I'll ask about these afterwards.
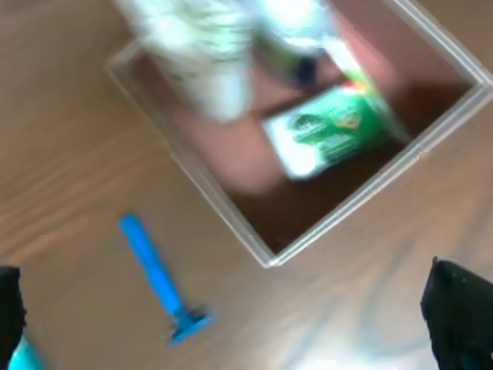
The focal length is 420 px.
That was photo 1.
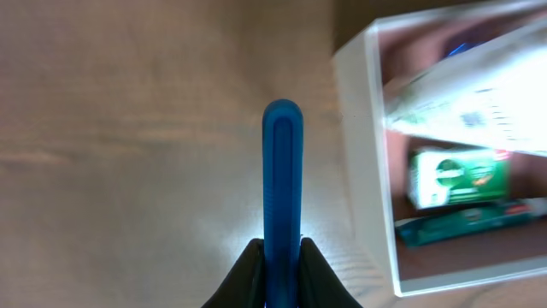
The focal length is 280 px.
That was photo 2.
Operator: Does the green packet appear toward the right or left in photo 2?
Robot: right
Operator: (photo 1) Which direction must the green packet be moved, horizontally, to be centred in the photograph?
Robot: left
